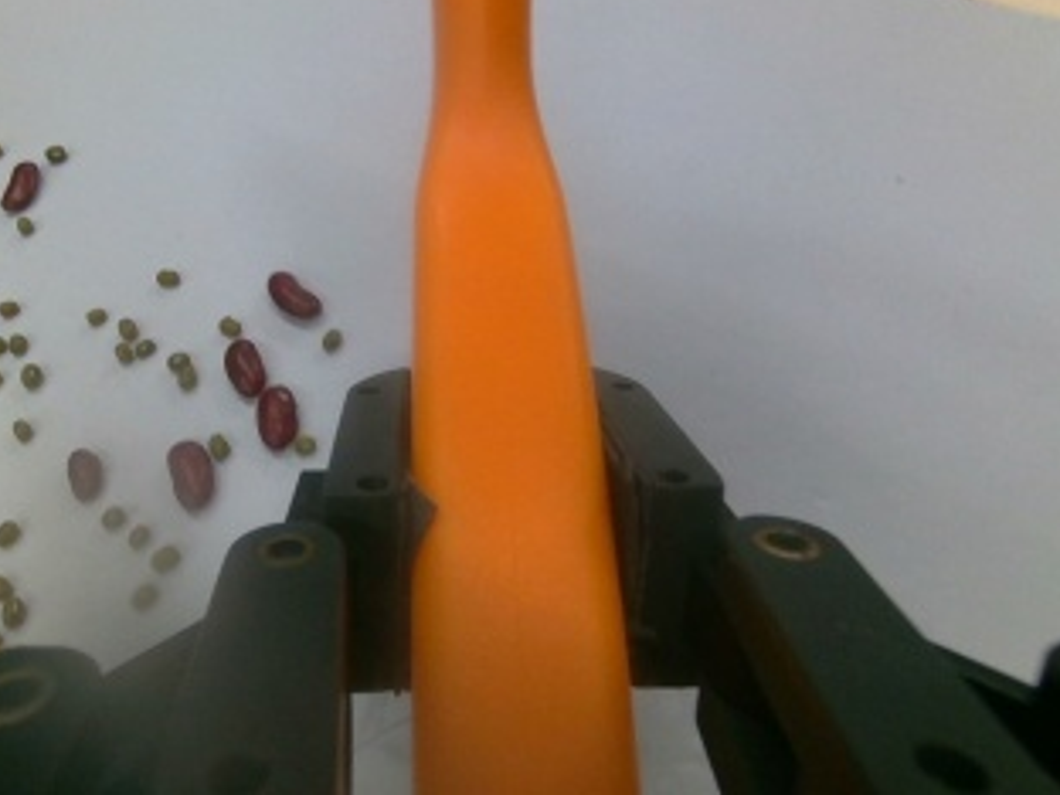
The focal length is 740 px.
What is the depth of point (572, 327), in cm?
8.6
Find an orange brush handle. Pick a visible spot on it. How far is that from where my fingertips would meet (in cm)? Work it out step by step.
Where the fingertips would meet: at (481, 429), depth ≈ 11.2 cm
Orange brush handle: at (521, 670), depth ≈ 7.0 cm
Ahead = object depth - fingertip depth = 7.0 - 11.2 = -4.2 cm
Right of the fingertips ≈ 0.0 cm
Down from the fingertips ≈ 2.0 cm
Total distance = √(ahead² + right² + down²) = √((-4.2)² + 0.0² + 2.0²) = 4.7 cm
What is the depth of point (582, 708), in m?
0.068
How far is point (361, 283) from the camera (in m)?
0.184
